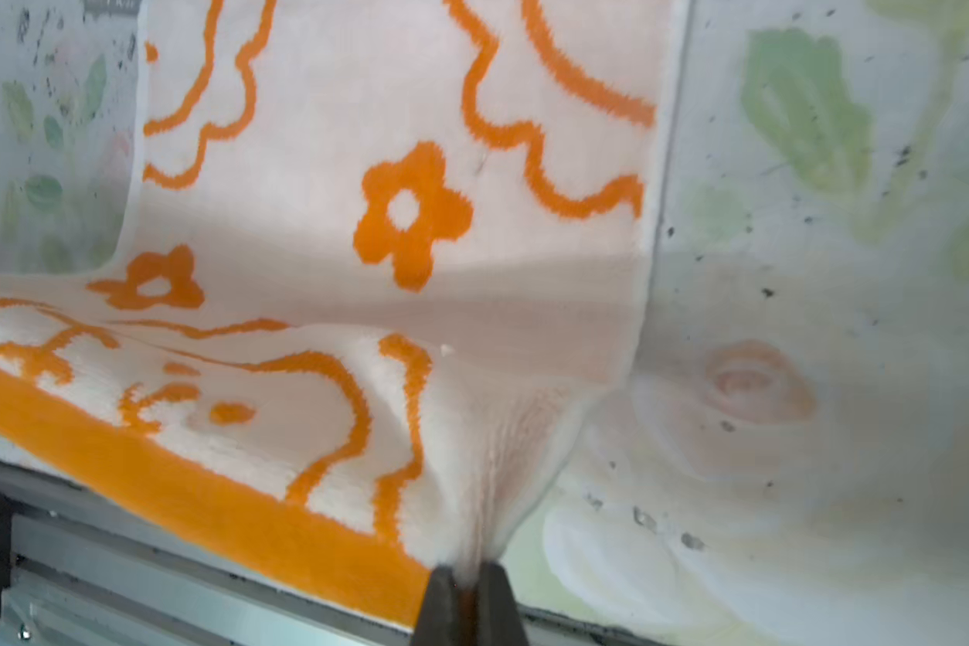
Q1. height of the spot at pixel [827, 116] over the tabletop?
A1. 0.0 centimeters

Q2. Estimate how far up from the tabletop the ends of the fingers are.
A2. 9.1 centimeters

